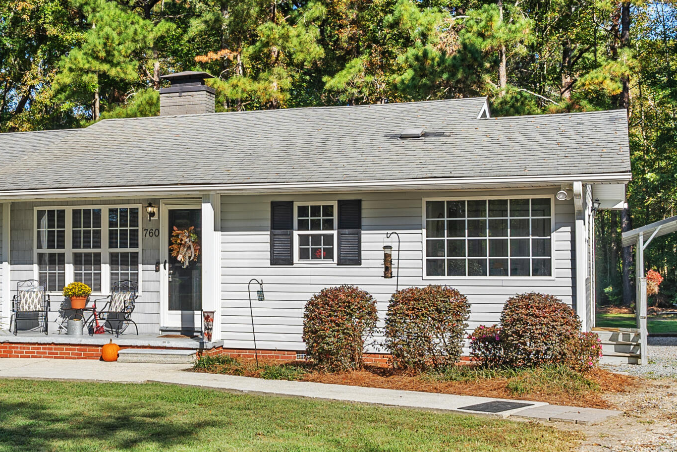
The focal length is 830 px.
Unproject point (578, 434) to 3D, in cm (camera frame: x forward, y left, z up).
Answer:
(818, -226, -200)

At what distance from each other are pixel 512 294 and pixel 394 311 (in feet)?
6.32

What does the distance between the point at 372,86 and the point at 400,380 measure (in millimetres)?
15848

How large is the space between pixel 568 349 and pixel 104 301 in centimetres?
801

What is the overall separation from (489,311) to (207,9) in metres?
16.5

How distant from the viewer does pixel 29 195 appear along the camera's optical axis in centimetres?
1393

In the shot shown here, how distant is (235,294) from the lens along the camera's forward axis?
13703 mm

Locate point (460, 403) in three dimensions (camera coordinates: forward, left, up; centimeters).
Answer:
(962, -136, -202)

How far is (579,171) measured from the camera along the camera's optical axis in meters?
11.8

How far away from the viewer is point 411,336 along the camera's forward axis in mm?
11541

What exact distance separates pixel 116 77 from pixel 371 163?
14019 millimetres

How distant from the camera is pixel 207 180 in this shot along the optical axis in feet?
43.9

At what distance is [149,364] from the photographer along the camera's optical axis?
1286cm

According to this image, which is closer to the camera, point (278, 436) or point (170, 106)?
point (278, 436)

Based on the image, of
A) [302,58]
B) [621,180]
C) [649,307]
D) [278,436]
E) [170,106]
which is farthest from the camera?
[649,307]

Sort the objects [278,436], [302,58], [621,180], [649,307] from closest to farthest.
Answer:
1. [278,436]
2. [621,180]
3. [302,58]
4. [649,307]

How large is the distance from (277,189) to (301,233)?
0.91 meters

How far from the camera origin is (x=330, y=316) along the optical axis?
11636 millimetres

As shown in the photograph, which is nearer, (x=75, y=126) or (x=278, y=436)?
(x=278, y=436)

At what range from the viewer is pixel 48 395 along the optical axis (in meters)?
9.64

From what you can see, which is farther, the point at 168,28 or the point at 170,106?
the point at 168,28

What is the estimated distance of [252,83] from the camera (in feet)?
79.9

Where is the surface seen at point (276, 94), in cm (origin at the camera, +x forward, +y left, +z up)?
(2466, 188, 389)
